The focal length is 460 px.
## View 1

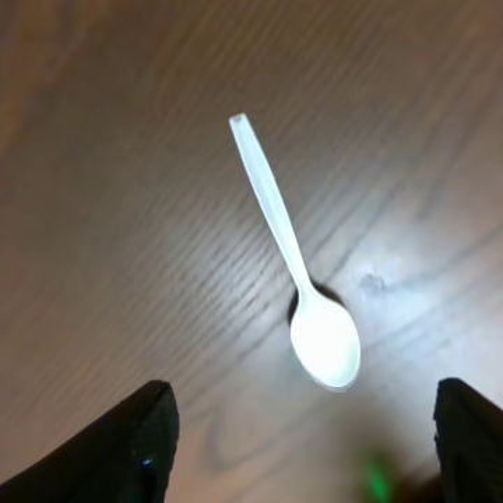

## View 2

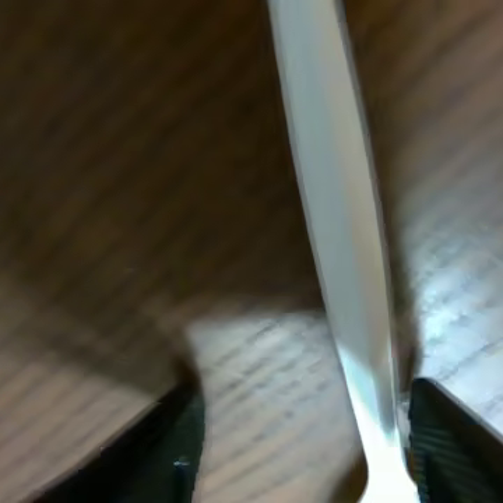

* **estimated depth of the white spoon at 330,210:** 74 mm
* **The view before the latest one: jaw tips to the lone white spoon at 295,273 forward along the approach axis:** 151 mm
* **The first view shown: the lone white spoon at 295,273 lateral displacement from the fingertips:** left 2 mm
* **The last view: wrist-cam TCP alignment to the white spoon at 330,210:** right 6 mm / up 46 mm
